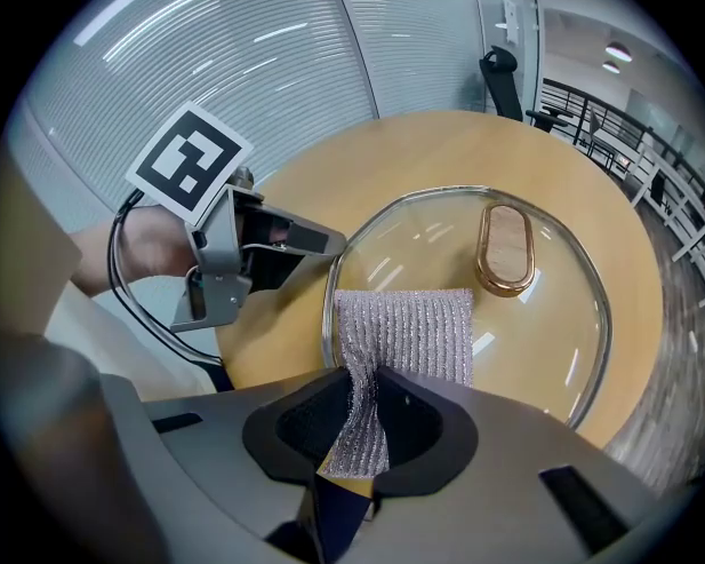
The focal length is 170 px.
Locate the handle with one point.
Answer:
(505, 249)

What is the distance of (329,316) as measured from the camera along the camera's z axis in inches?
6.79

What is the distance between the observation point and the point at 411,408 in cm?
6.8

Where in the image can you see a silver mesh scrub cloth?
(407, 332)

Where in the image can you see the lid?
(538, 325)

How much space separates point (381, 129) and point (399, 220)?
47.7 cm

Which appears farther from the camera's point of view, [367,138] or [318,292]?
[367,138]

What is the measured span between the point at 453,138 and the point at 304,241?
1.399 ft

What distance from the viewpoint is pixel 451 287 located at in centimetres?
14.8

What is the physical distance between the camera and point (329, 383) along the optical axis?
84mm

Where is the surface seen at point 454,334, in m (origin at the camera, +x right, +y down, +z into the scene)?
(0.068, 0.035, 0.102)

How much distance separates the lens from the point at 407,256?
0.594ft

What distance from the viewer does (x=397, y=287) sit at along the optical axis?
168mm

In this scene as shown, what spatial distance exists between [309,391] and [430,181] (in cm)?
29.9

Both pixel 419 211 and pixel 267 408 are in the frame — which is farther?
pixel 419 211

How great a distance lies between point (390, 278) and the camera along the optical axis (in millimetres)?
176

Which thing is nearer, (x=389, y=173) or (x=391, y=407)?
(x=391, y=407)

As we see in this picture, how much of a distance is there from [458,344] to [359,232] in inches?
6.63

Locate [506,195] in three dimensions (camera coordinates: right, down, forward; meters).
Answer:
(0.205, -0.119, 0.168)

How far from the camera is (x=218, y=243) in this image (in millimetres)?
97
